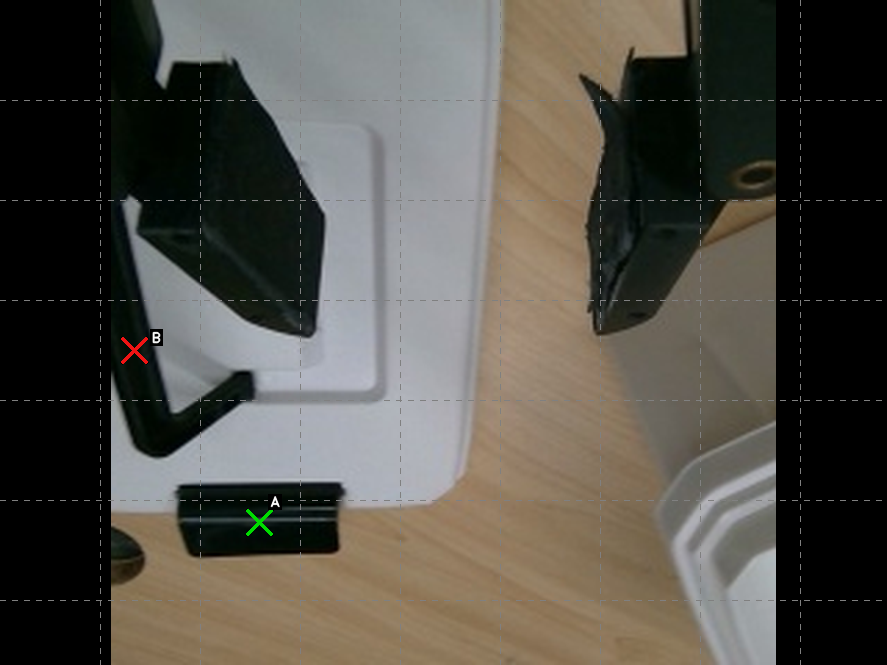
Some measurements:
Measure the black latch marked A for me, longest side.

Around 65 millimetres long.

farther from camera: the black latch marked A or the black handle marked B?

The black latch is further away.

